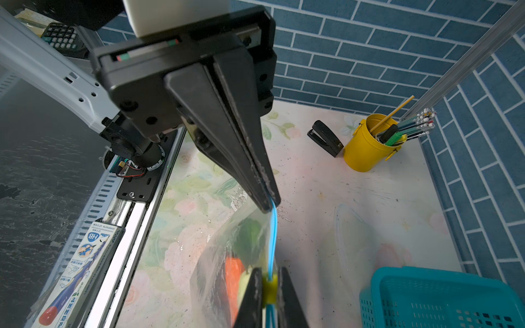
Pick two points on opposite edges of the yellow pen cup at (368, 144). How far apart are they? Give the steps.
Real size ≈ 9.7 cm
Edges: (358, 126), (378, 162)
Apparent size = sqrt((378 - 358)^2 + (162 - 126)^2) = 41 px
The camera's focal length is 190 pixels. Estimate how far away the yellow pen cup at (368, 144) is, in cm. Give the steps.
Depth = focal length * real size / apparent size = 190 * 9.7 / 41 = 45.0 cm
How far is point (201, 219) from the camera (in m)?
0.409
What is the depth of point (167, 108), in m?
0.094
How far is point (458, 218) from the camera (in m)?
0.482
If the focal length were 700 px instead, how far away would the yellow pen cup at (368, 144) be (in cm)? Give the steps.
Depth = focal length * real size / apparent size = 700 * 9.7 / 41 = 165.6 cm
